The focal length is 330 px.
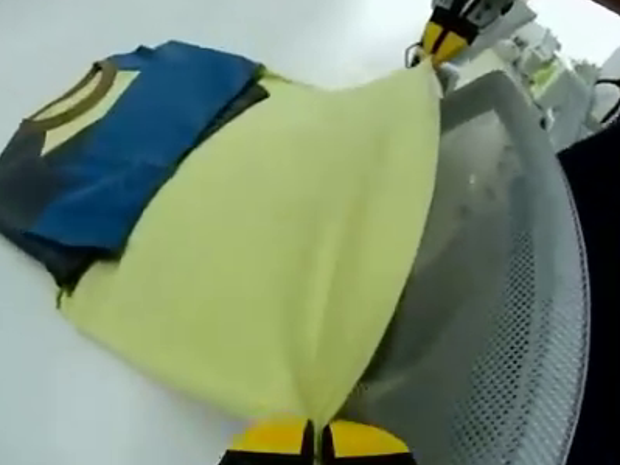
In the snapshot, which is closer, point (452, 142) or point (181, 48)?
point (452, 142)

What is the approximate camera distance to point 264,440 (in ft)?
0.285

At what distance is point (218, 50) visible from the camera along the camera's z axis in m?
0.388

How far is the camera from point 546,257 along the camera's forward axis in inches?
6.56

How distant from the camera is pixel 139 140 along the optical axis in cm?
27.9

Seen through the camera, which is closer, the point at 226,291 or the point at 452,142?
the point at 226,291

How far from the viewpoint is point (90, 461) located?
141mm

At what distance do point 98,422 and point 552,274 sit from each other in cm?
30.2

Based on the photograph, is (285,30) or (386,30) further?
(386,30)

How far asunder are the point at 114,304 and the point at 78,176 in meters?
0.129

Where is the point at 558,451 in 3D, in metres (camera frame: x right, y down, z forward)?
(0.101, 0.085, 0.082)

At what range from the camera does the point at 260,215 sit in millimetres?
256

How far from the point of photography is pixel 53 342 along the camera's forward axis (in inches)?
6.81

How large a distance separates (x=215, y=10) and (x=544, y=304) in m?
0.620

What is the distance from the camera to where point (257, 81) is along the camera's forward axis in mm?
374

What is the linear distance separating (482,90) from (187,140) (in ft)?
1.001

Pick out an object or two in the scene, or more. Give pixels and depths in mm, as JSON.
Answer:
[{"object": "folded blue shirt", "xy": [126, 156], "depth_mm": 266}, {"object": "yellow garment", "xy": [274, 243], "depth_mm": 239}]

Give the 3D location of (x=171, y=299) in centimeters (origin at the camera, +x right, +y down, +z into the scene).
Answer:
(-9.4, 4.3, 20.7)
